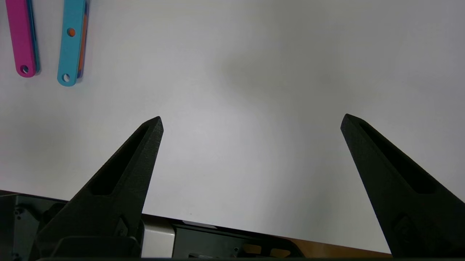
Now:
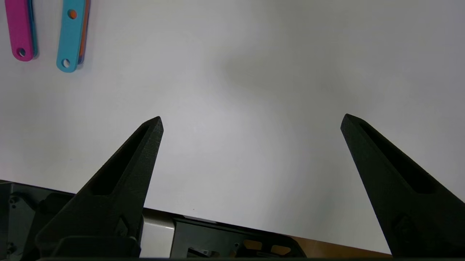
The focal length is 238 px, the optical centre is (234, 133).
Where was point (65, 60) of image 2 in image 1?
[65, 74]
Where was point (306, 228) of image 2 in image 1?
[302, 229]
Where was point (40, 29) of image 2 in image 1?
[41, 47]
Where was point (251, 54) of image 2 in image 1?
[240, 62]
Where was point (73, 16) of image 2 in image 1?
[72, 34]
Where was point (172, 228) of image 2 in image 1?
[172, 234]
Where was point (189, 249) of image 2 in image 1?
[190, 255]
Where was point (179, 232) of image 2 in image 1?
[179, 238]
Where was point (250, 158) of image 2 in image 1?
[245, 162]
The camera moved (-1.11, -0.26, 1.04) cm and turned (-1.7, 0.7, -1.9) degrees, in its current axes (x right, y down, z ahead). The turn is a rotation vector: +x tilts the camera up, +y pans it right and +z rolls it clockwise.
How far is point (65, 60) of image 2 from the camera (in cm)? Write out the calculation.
Match in image 1: (65, 74)
Lens distortion: small
Without the rotation = (65, 74) rotated by (1.7, -0.7, 1.9) degrees = (61, 60)
Disparity in x = 61 − 65 = -4 px, too small to triangulate
Depth ≈ 25.1 cm
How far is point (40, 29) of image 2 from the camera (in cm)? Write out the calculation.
Match in image 1: (41, 47)
Lens distortion: small
Without the rotation = (41, 47) rotated by (1.7, -0.7, 1.9) degrees = (37, 31)
Disparity in x = 37 − 40 = -3 px, too small to triangulate
Depth ≈ 25.1 cm
